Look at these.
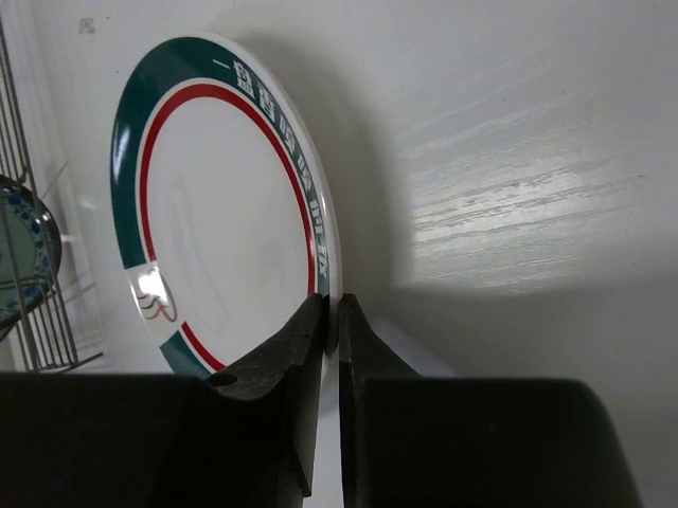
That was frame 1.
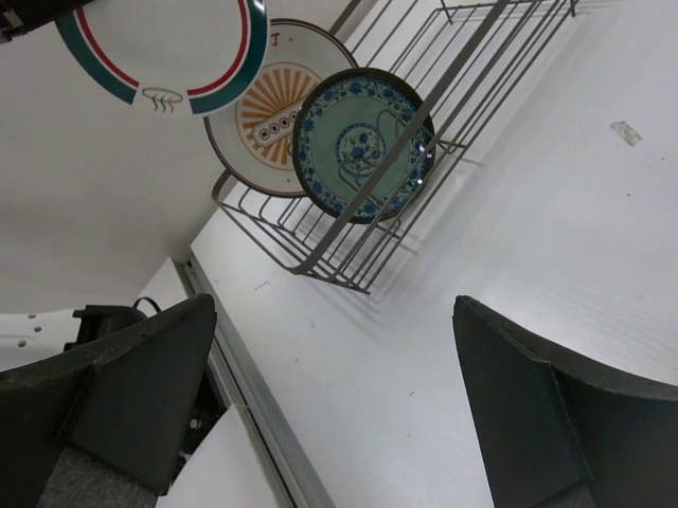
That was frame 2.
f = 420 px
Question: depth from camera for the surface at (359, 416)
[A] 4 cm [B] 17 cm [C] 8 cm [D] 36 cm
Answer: [D] 36 cm

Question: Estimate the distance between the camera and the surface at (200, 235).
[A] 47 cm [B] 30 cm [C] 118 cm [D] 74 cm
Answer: [D] 74 cm

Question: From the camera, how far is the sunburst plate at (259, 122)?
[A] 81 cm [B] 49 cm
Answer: [B] 49 cm

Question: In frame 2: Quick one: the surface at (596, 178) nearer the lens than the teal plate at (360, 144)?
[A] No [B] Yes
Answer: [B] Yes

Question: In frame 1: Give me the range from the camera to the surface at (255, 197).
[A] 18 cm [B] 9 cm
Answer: [A] 18 cm

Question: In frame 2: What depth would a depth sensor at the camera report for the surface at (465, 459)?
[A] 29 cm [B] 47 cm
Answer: [A] 29 cm

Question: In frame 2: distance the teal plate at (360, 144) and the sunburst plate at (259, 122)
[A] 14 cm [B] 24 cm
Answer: [A] 14 cm

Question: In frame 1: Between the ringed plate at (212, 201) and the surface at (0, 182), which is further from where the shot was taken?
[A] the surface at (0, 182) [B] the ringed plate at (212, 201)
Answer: [A] the surface at (0, 182)

